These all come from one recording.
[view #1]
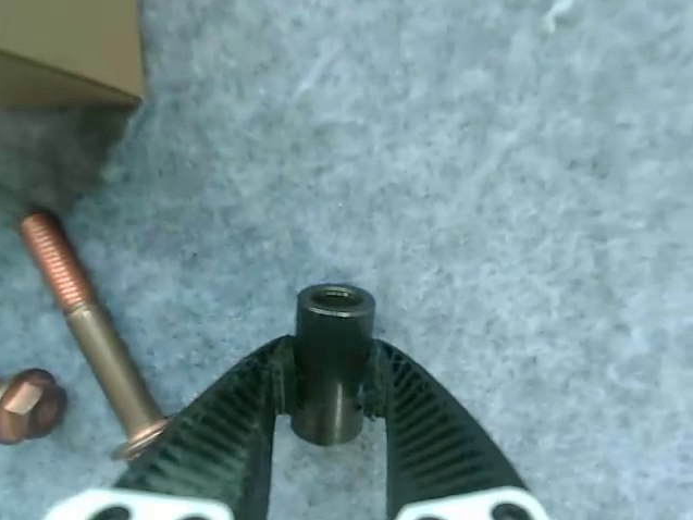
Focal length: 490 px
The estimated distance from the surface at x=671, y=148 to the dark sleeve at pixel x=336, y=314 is 8.6 cm.
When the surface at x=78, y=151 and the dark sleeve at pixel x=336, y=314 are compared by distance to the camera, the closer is the dark sleeve at pixel x=336, y=314.
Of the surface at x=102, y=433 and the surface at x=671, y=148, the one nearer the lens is the surface at x=671, y=148.
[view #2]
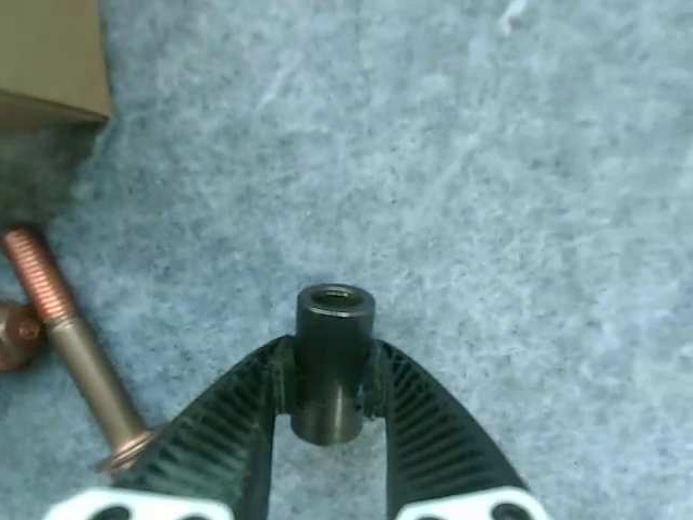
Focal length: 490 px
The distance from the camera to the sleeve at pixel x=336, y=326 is 10.6 cm.
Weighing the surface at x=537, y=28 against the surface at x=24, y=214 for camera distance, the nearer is the surface at x=537, y=28.
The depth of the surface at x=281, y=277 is 12.9 cm.
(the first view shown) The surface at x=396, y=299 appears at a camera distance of 12.6 cm.
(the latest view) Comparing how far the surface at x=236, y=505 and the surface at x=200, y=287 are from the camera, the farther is the surface at x=200, y=287.
